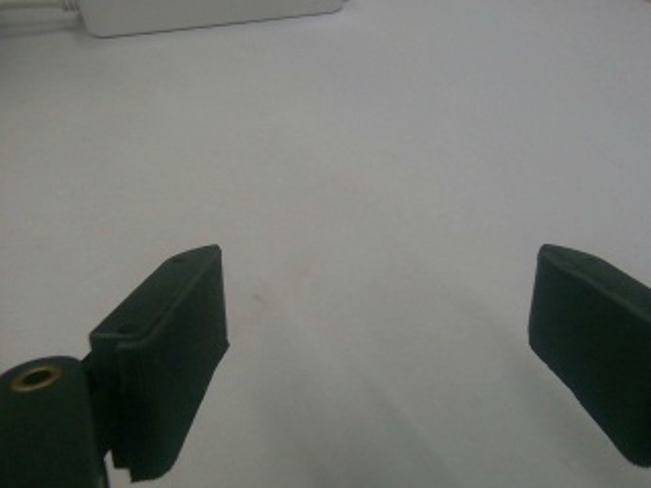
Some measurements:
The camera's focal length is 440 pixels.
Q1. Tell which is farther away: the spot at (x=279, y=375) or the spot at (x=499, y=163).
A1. The spot at (x=499, y=163)

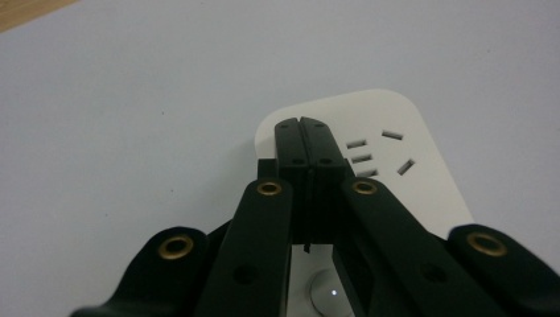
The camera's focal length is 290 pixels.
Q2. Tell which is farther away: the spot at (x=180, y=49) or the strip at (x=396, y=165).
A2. The spot at (x=180, y=49)

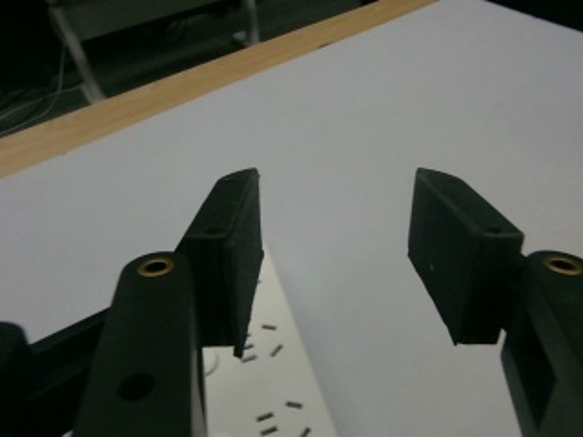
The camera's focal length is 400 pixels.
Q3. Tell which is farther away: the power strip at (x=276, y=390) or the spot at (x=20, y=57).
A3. The spot at (x=20, y=57)

